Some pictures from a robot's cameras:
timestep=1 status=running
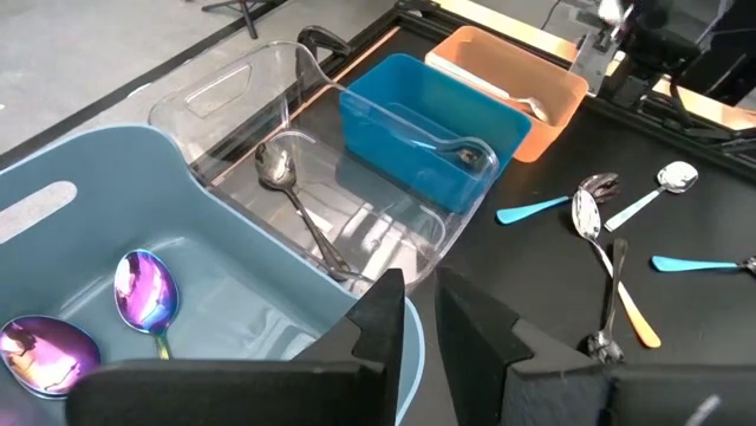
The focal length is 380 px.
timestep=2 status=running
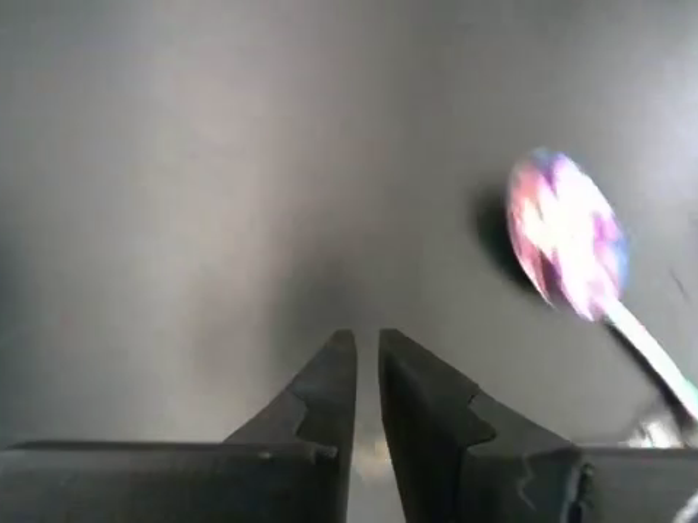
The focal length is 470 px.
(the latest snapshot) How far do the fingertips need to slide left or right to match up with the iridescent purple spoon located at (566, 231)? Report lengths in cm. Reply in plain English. The left/right gap between the gripper fingers and the iridescent purple spoon located at (566, 231) measures 7.9 centimeters to the right.
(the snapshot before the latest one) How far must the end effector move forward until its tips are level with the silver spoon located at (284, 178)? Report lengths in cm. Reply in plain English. Along where the gripper points, the separation between its tips and the silver spoon located at (284, 178) is 29.2 centimeters.
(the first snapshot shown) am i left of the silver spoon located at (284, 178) No
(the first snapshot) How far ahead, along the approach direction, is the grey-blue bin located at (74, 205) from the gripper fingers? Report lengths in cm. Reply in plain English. In the gripper's forward direction, the gap from the tips to the grey-blue bin located at (74, 205) measures 15.7 centimeters.
